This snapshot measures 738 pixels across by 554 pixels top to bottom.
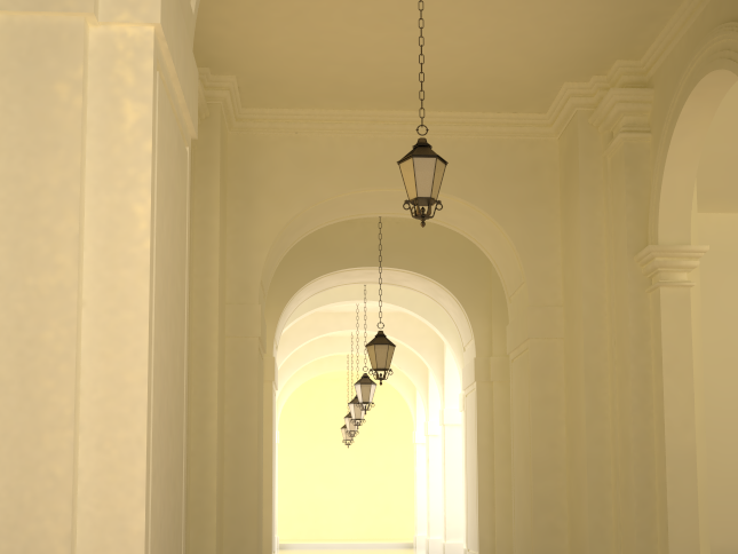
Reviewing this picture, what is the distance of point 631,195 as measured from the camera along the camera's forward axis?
1199cm

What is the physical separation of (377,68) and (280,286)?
6275 mm

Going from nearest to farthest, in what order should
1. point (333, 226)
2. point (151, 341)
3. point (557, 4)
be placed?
point (151, 341), point (557, 4), point (333, 226)

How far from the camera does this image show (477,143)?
13918mm

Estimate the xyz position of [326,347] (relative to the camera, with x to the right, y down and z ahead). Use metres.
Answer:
(-1.30, 2.16, 30.74)

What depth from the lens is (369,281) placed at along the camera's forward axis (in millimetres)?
19172

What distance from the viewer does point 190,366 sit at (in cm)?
1184

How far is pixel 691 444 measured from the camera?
10997 millimetres

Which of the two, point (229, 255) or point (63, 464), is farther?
point (229, 255)

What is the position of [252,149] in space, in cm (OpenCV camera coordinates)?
(-156, -168, 1373)

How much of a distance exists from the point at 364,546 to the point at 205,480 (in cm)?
2286

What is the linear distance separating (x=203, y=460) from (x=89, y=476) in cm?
753

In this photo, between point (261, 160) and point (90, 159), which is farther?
point (261, 160)

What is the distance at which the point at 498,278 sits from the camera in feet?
59.2

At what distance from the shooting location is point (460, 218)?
14.5m

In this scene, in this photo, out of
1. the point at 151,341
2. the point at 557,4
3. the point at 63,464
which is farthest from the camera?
the point at 557,4

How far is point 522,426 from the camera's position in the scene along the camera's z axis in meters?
13.7

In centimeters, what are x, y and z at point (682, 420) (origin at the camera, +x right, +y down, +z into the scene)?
(350, 160, 1105)

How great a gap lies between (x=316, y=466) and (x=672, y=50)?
29718 mm

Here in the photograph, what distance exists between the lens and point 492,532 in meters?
17.1

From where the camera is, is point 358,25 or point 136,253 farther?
point 358,25

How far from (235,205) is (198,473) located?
12.2 ft

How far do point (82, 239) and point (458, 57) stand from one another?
327 inches
